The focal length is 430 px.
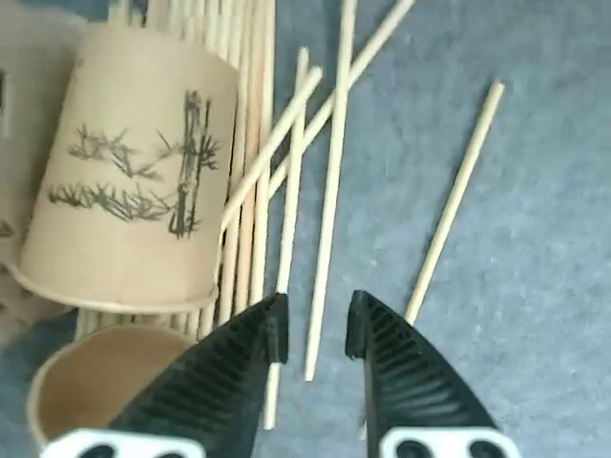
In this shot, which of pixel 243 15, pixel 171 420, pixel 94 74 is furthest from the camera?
pixel 243 15

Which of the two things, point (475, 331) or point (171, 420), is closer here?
point (171, 420)

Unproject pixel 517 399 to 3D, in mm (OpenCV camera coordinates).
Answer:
(108, 92, 235)

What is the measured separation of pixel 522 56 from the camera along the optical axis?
20.5 centimetres

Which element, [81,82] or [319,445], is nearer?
[81,82]

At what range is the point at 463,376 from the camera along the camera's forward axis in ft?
0.766

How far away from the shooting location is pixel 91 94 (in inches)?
5.95

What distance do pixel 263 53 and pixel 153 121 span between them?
77 millimetres

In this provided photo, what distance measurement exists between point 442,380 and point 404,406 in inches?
0.51

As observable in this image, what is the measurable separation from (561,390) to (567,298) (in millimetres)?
53

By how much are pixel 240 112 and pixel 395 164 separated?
0.080 m

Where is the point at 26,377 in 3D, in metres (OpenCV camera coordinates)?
(-0.159, 0.081, 0.234)

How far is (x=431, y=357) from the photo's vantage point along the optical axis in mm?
102

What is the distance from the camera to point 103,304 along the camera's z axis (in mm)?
146

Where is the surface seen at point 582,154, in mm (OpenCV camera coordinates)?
(129, -37, 211)

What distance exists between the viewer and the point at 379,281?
223 mm

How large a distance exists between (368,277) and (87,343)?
5.40 inches

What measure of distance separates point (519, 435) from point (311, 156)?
7.51 inches

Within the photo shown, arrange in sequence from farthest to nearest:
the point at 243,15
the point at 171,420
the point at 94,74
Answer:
1. the point at 243,15
2. the point at 94,74
3. the point at 171,420

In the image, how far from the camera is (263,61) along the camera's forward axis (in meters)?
0.206

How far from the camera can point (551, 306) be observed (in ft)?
0.739

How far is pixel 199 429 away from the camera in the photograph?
0.081 metres
